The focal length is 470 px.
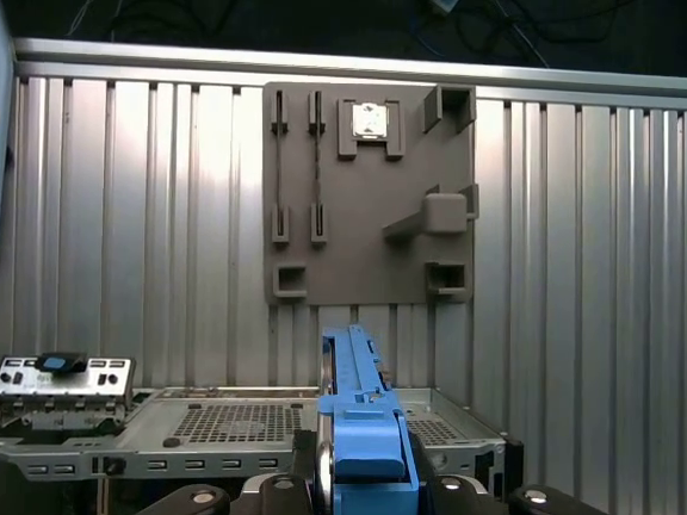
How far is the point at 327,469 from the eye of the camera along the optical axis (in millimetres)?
119

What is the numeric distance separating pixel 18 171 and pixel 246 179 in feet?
0.706

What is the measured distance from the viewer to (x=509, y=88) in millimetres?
502

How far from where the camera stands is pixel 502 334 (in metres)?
0.487

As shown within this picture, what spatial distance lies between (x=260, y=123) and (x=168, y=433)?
11.74 inches

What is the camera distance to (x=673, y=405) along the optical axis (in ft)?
1.658

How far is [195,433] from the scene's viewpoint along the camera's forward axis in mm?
312

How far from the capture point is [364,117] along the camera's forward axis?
1.506ft

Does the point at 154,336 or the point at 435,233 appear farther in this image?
the point at 154,336

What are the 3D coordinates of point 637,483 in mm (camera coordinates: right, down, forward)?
(312, 240, 497)

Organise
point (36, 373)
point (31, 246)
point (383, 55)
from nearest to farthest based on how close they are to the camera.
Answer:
point (36, 373), point (31, 246), point (383, 55)

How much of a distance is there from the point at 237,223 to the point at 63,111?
0.198 meters

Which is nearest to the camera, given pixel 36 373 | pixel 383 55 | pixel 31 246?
pixel 36 373

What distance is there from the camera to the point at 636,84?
518mm

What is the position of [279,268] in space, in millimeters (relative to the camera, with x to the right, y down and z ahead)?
(-58, 10, 424)

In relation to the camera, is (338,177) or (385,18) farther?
(385,18)

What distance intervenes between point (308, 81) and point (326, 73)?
0.066 ft

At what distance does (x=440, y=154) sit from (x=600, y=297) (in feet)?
0.747

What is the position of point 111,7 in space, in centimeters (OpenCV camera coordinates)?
(-63.3, -68.2, 127.5)

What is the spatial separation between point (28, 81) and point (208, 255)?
9.40 inches

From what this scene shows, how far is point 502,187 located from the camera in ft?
1.627

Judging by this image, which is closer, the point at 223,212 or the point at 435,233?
the point at 435,233

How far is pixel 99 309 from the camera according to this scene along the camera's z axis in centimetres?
44.0
